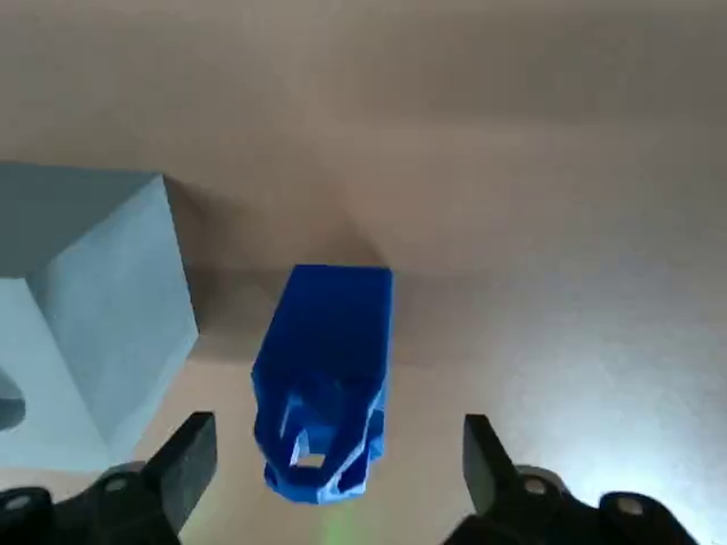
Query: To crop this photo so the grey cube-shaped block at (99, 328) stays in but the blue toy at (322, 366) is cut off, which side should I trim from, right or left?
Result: Right.
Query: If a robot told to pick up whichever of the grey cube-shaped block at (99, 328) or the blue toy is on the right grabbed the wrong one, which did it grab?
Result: The grey cube-shaped block.
